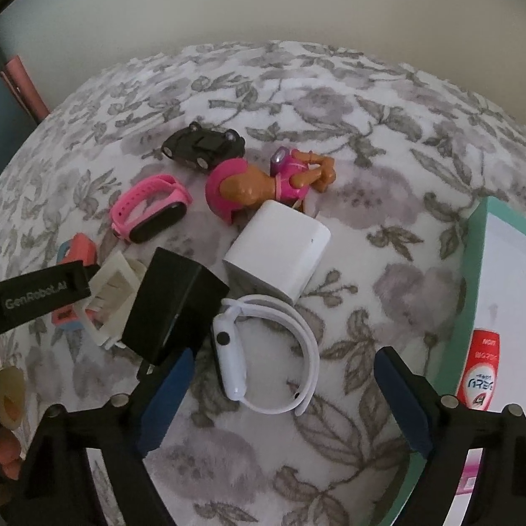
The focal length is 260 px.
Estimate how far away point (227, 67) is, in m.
0.263
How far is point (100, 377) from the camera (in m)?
0.133
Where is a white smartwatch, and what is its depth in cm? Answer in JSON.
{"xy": [264, 307], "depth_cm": 12.3}
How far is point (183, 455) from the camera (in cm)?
11.5
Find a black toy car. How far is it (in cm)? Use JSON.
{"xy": [204, 148], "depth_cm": 15.9}
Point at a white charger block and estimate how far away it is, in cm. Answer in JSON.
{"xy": [281, 247], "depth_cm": 12.7}
